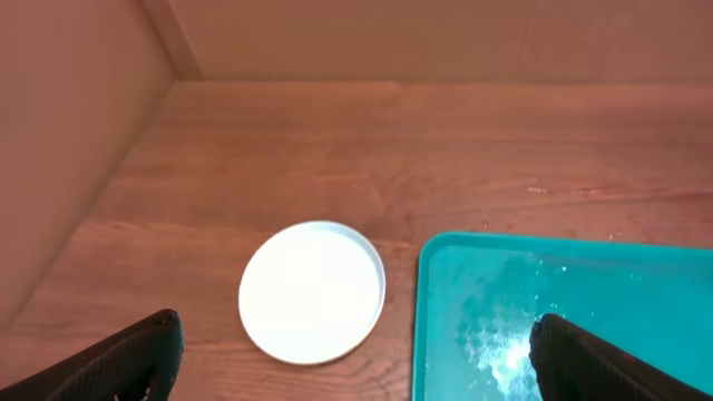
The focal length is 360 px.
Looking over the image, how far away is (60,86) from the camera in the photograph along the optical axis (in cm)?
56.2

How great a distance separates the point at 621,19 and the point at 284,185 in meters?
0.625

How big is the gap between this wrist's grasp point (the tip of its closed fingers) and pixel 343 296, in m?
0.379

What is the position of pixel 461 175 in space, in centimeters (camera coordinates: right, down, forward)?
(16.5, -4.3, 57.8)

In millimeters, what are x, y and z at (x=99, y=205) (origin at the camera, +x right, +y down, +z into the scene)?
(-442, 6, 612)

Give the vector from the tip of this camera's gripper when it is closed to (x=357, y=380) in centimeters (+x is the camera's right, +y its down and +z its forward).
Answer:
(0.0, 17.1, 31.8)

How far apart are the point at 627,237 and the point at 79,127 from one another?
2.800 feet

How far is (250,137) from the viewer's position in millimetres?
680

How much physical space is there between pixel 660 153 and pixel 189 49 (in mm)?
897

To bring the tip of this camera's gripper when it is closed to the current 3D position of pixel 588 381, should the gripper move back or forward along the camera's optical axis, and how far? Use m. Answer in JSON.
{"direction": "back", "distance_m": 0.021}

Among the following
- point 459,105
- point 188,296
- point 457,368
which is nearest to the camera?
point 457,368

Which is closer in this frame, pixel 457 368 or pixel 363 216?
pixel 457 368

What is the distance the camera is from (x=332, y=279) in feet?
1.570

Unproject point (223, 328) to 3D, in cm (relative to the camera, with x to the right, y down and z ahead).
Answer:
(-17.4, 16.2, 46.5)

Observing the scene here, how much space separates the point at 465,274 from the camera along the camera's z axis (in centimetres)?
47.3

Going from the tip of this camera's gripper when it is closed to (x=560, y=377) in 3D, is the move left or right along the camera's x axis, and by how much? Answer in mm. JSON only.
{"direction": "right", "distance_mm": 48}

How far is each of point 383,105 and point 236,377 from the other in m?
0.518

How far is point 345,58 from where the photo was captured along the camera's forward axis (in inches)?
28.69

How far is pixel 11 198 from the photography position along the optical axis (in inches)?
19.64

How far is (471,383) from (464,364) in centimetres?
2.1

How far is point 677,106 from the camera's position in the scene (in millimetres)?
627

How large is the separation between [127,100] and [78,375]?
777 millimetres

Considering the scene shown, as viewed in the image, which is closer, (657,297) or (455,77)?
(657,297)

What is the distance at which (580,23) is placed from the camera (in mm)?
612

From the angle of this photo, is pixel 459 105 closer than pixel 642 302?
No

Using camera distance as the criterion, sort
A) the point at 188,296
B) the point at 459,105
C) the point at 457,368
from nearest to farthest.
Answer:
the point at 457,368 → the point at 188,296 → the point at 459,105

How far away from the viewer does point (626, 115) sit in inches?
24.64
